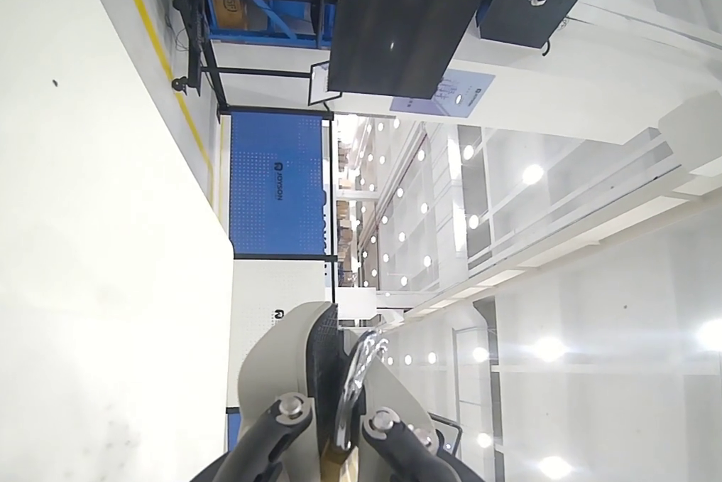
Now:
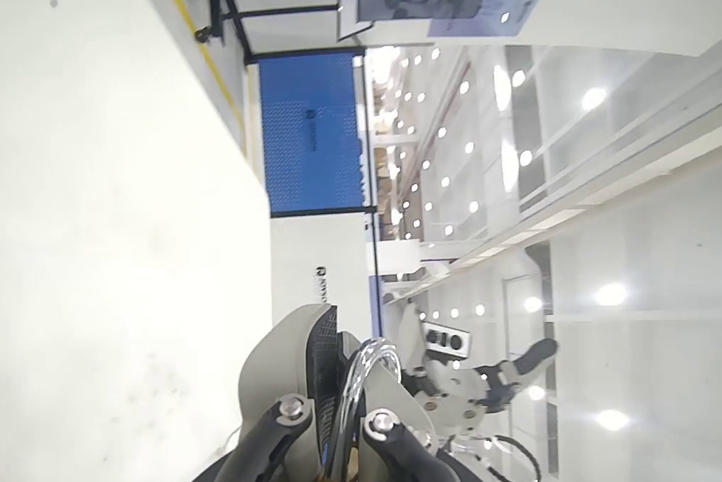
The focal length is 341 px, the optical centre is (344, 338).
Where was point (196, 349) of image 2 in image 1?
[152, 399]
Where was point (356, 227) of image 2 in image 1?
[316, 273]
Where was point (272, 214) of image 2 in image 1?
[236, 256]
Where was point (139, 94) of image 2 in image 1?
[124, 162]
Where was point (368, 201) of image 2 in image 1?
[328, 249]
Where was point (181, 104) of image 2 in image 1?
[160, 168]
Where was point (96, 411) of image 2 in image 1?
[53, 465]
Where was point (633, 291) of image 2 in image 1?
[569, 346]
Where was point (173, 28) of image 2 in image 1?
[150, 75]
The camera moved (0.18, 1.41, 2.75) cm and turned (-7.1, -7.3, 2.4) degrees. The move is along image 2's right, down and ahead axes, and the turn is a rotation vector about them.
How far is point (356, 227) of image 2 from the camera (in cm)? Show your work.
Match in image 1: (316, 273)
Lens distortion: small
Without the rotation = (316, 273) rotated by (7.1, 7.3, -2.4) degrees = (356, 228)
Shift in y = 228 - 227 = 1 px, too small to triangulate
Estimated depth ≈ 322.9 cm
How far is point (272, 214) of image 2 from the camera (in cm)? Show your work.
Match in image 1: (236, 256)
Lens distortion: small
Without the rotation = (236, 256) rotated by (7.1, 7.3, -2.4) degrees = (275, 217)
Shift in x = 275 - 272 = 3 px, too small to triangulate
Estimated depth ≈ 323.9 cm
